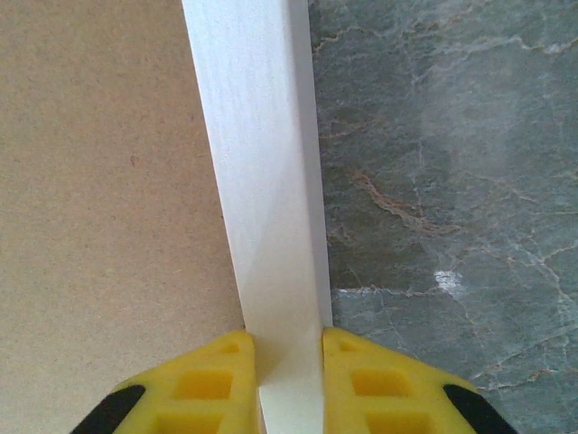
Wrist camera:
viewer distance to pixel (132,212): 11 cm
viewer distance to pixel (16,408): 17 cm
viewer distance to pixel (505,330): 10 cm
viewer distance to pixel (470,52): 8 cm
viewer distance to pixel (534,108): 8 cm
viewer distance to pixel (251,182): 8 cm
